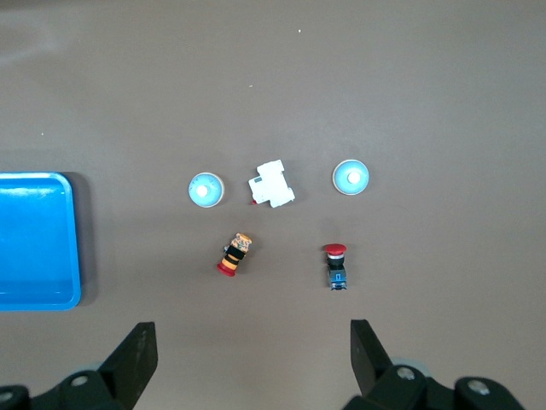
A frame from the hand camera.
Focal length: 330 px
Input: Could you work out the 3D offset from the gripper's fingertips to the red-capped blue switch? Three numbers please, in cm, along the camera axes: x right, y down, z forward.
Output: [12.1, 4.7, 42.7]
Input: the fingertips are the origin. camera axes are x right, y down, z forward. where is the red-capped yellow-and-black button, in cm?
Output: [-6.3, 2.8, 43.6]
